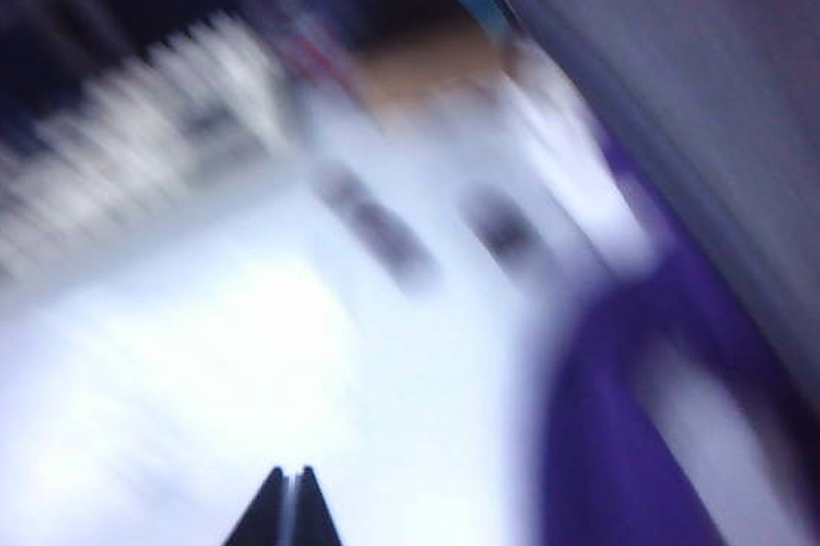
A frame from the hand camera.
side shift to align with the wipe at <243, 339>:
Left 6 cm
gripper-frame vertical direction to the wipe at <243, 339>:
Down
